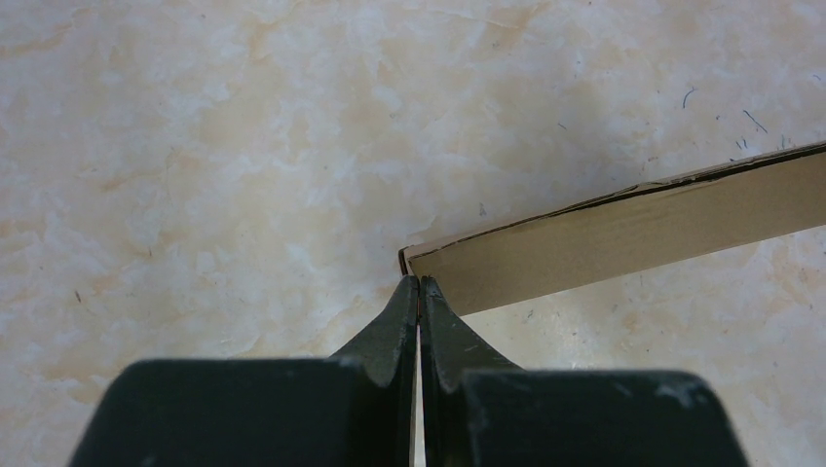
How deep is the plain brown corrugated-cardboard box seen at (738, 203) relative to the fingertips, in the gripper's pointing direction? 3.7 cm
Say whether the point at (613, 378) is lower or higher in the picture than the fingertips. Lower
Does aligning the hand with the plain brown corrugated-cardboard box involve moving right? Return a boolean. True
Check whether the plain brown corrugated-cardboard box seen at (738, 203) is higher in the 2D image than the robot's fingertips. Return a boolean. True
